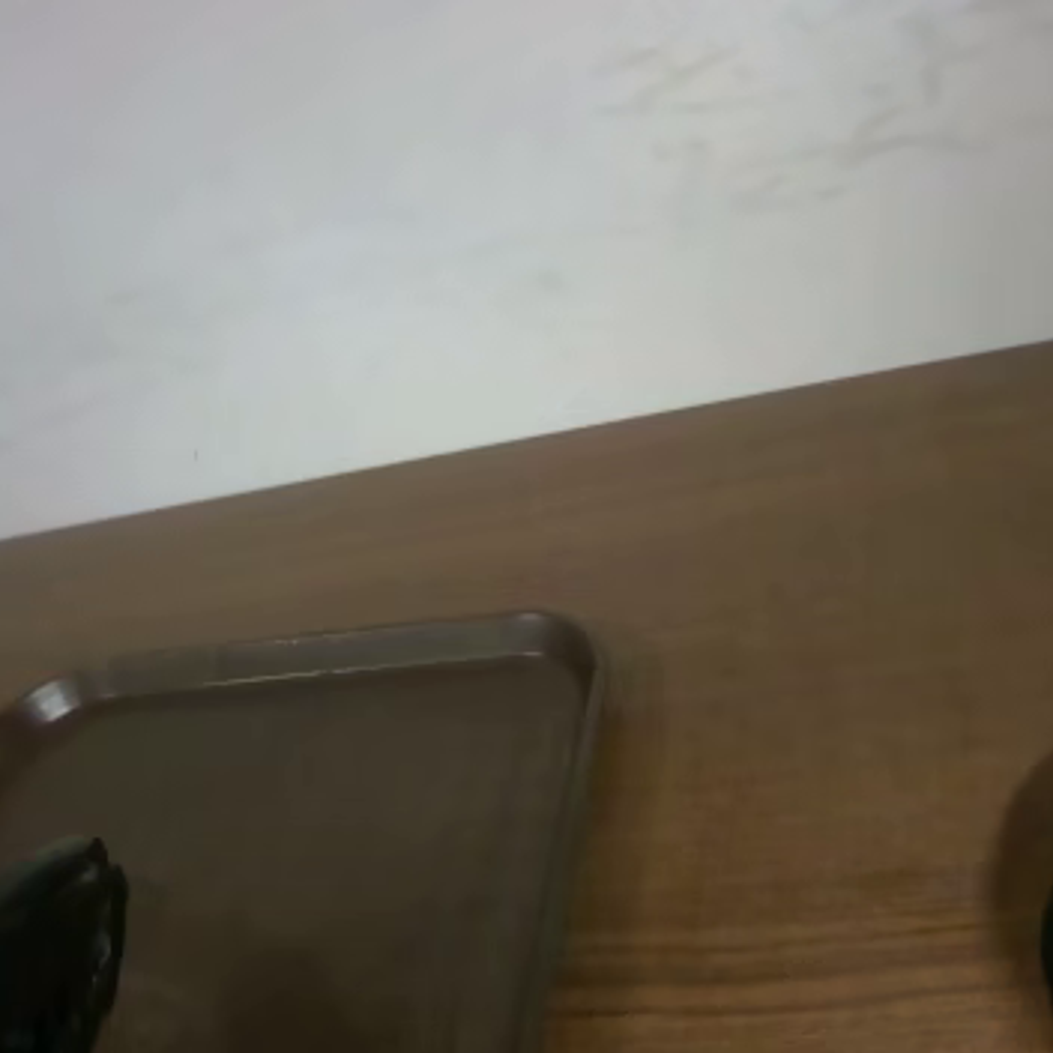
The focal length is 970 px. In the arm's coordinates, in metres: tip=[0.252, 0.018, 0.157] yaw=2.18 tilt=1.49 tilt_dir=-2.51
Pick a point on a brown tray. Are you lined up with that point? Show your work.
Brown tray: pixel (324, 782)
Going straight down, the gripper lands: below the picture
Gap right in the picture ≈ -0.145 m
Gap up in the picture ≈ 0.218 m
Picture right, in the arm's axes = (cos(yaw), sin(yaw)) = (cos(2.18), sin(2.18)) = (-0.572, 0.820)
Picture up, in the arm's axes = (-sin(yaw), cos(yaw)) = (-0.820, -0.572)
Move = gap right × picture right + gap up × picture up = -0.145 × (-0.572, 0.820) + 0.218 × (-0.820, -0.572) = (-0.096, -0.244) m
New position = tip + move = (0.252, 0.018) + (-0.096, -0.244) = (0.156, -0.226) m
Length of the move = √((-0.096)² + (-0.244)²) = 0.262 m
Lined up (within 0.02 m)? 0.262 ≥ 0.02, so no
